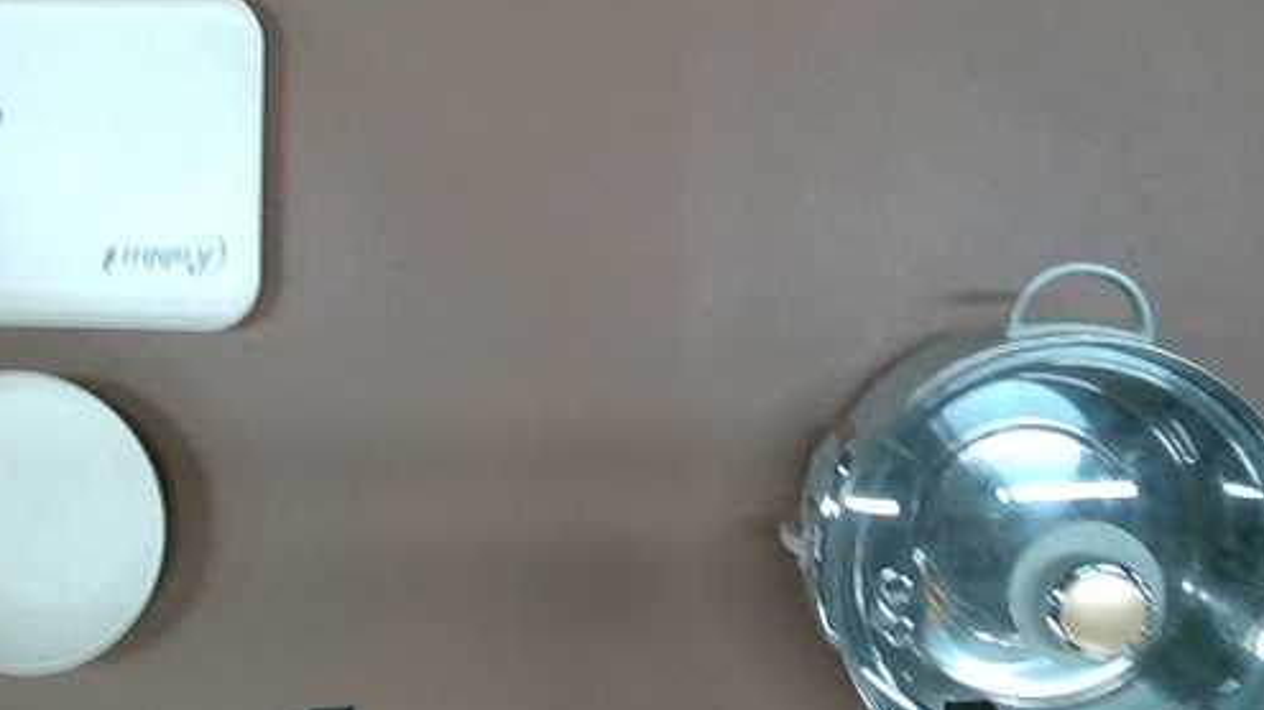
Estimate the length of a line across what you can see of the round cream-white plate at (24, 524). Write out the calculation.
Actual size ≈ 20.6 cm
Opposite edges: (31, 371), (31, 675)
Apparent size = 675 − 371 = 304 px
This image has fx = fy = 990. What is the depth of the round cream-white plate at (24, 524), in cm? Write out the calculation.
Depth = focal length × actual size ÷ apparent size = 990 × 20.6 ÷ 304 = 67.1 cm
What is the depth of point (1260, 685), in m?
0.49
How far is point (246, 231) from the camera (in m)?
0.65
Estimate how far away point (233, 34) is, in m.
0.64
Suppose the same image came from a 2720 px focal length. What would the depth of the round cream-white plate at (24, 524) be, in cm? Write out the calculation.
Depth = focal length × actual size ÷ apparent size = 2720 × 20.6 ÷ 304 = 184.3 cm
